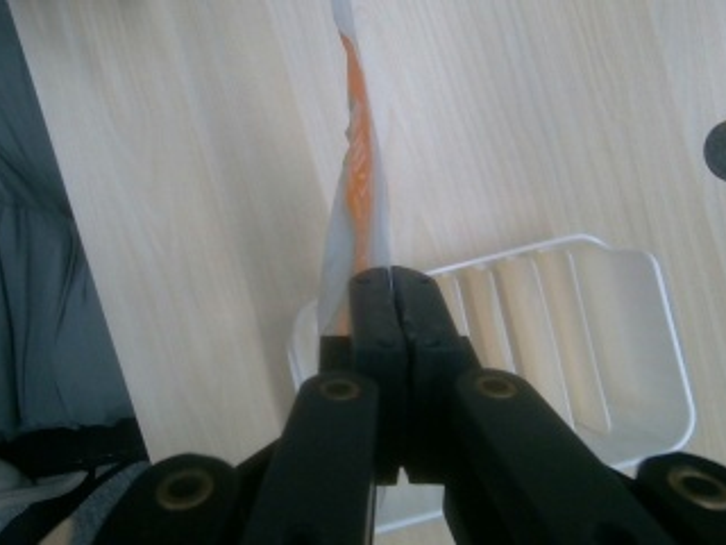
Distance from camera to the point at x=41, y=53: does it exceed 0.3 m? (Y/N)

Y

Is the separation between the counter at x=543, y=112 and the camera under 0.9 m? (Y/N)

Y

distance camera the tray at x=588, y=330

roughly 0.344 m

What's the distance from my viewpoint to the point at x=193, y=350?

roughly 0.368 m

